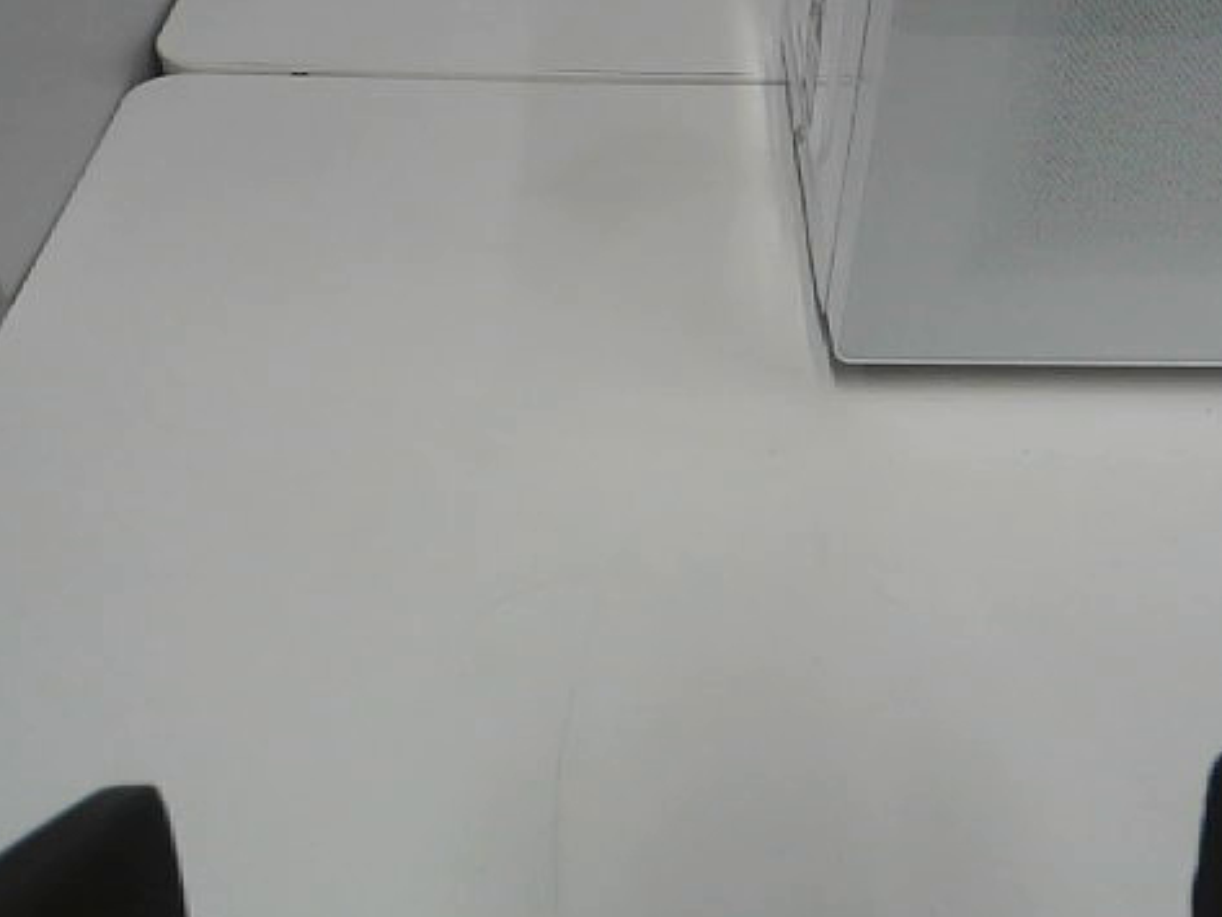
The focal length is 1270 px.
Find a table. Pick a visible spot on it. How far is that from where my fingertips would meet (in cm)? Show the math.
Where the fingertips would meet: pixel (676, 852), depth ≈ 12.1 cm
Table: pixel (476, 68), depth ≈ 71.3 cm
Ahead = object depth - fingertip depth = 71.3 - 12.1 = 59.2 cm
Right of the fingertips ≈ -11.2 cm
Down from the fingertips ≈ -28.2 cm
Total distance = √(ahead² + right² + down²) = √(59.2² + (-11.2)² + (-28.2)²) = 66.5 cm
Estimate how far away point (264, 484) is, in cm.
49.8
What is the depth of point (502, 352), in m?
0.555
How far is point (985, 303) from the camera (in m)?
0.515
